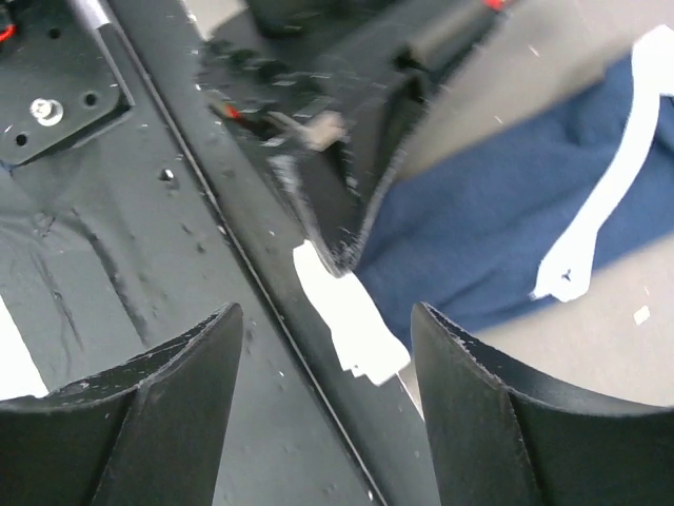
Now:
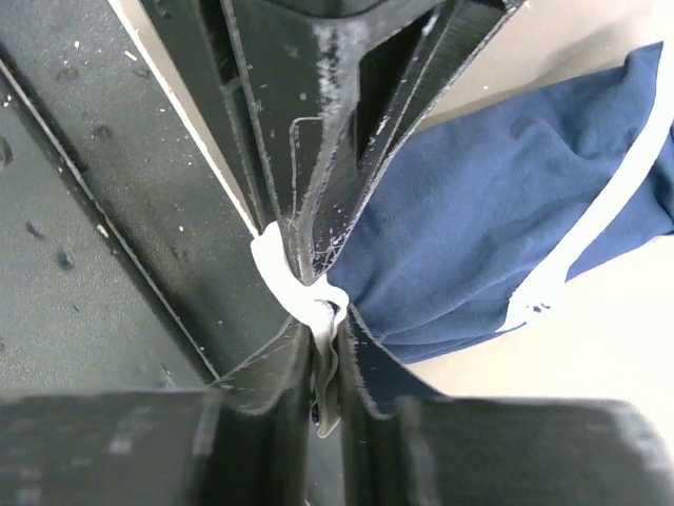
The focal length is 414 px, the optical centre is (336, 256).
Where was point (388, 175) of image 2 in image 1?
[415, 191]
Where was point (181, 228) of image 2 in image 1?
[271, 231]
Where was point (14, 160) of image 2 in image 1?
[180, 189]
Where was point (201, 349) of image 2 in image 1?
[280, 316]
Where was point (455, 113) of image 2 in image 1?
[472, 141]
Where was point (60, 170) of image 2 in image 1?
[202, 194]
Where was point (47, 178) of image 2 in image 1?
[195, 198]
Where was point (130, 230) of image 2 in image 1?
[240, 233]
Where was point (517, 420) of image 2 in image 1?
on the gripper
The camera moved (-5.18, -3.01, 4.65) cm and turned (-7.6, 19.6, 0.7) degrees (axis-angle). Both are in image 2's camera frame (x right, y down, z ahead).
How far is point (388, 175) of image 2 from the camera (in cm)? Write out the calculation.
Match in image 1: (415, 191)
Lens distortion: small
With the camera's turn undone = (415, 191) rotated by (7.6, -19.6, -0.7) degrees = (271, 133)
Shift in x = 271 − 388 = -117 px
Pixels from centre = 271 − 336 = -65 px
Depth = (focal length × move right − pixels from centre × move ahead) ÷ shift = (414 × (-5.18) − (-65) × 4.65) ÷ (-117) = (-2144.52 − (-302.25)) ÷ (-117) = -1842.27 ÷ (-117) = 15.7 cm
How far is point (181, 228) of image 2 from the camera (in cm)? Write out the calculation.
Match in image 1: (271, 231)
Lens distortion: small
With the camera's turn undone = (271, 231) rotated by (7.6, -19.6, -0.7) degrees = (107, 170)
Shift in x = 107 − 181 = -74 px
Pixels from centre = 107 − 336 = -229 px
Depth = (focal length × move right − pixels from centre × move ahead) ÷ shift = (414 × (-5.18) − (-229) × 4.65) ÷ (-74) = (-2144.52 − (-1064.85)) ÷ (-74) = -1079.67 ÷ (-74) = 14.6 cm
